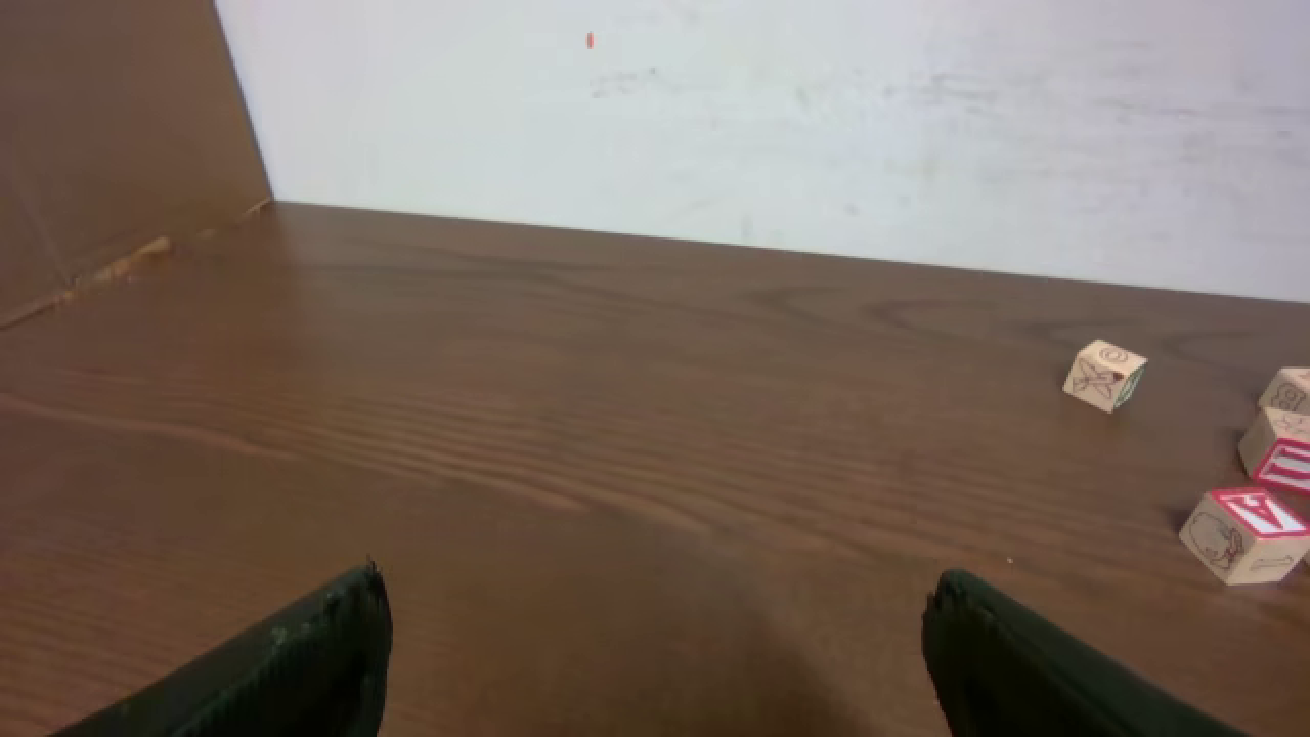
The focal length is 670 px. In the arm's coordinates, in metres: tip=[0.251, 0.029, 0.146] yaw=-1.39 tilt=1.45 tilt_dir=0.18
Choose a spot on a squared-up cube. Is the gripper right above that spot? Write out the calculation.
Squared-up cube: pixel (1243, 533)
Spot straight below the gripper: below the image
Offset right in the image ≈ 0.256 m
Offset up in the image ≈ 0.139 m
Image right, in the arm's axes = (cos(yaw), sin(yaw)) = (cos(-1.39), sin(-1.39)) = (0.180, -0.984)
Image up, in the arm's axes = (-sin(yaw), cos(yaw)) = (0.984, 0.180)
Move = offset right * image right + offset up * image up = 0.256 * (0.180, -0.984) + 0.139 * (0.984, 0.180) = (0.183, -0.227) m
Target = tip + move = (0.251, 0.029) + (0.183, -0.227) = (0.434, -0.198) m
Distance to move = sqrt(0.183^2 + (-0.227)^2) = 0.292 m
Lined up (within 0.02 m)? 0.292 >= 0.02, so no
